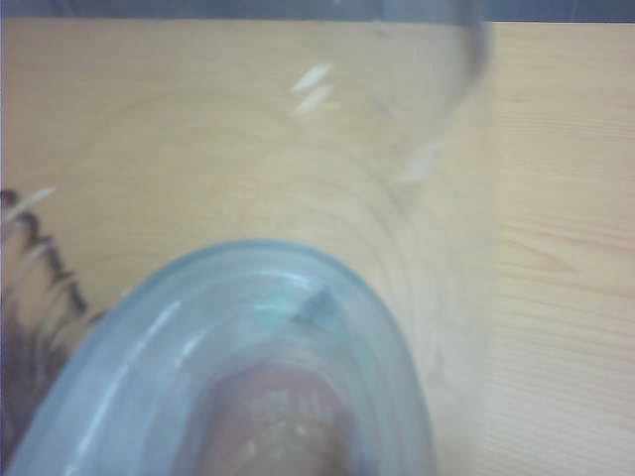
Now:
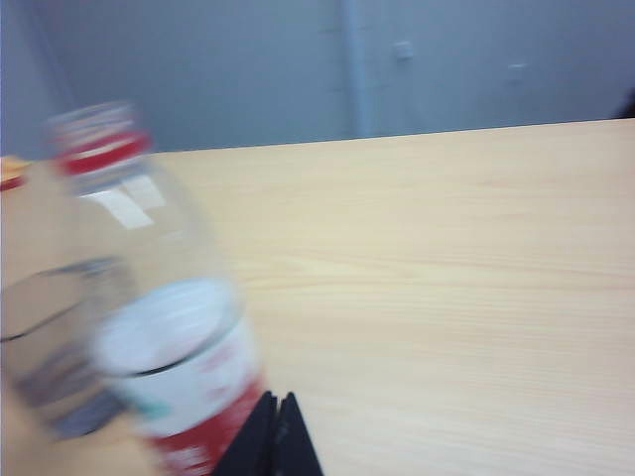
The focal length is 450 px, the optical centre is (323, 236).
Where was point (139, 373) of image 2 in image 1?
out of view
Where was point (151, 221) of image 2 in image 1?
moved
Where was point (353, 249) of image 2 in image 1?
[443, 205]
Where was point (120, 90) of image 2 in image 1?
out of view
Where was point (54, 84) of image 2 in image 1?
out of view
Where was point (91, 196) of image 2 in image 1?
moved
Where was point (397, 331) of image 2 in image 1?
[554, 390]
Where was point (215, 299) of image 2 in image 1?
moved
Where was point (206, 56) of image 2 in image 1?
out of view
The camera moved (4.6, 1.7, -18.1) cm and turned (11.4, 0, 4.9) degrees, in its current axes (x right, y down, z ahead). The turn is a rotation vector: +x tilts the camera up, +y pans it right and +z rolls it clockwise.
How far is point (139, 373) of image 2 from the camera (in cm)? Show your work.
Match in image 1: out of view, so can't triangulate
Estimated depth: about 18.5 cm
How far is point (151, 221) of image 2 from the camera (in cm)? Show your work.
Match in image 1: it moved, so can't triangulate
Estimated depth: about 17.8 cm
